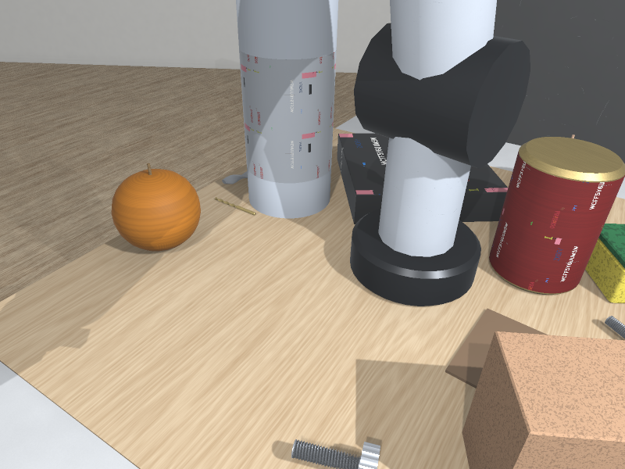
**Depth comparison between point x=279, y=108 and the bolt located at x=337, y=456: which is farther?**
point x=279, y=108

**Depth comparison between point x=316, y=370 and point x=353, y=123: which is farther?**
point x=353, y=123

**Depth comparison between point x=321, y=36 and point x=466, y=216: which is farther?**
point x=466, y=216

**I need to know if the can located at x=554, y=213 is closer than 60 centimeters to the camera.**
Yep.

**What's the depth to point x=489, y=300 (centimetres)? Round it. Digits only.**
38

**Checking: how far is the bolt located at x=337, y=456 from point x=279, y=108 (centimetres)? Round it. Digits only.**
28

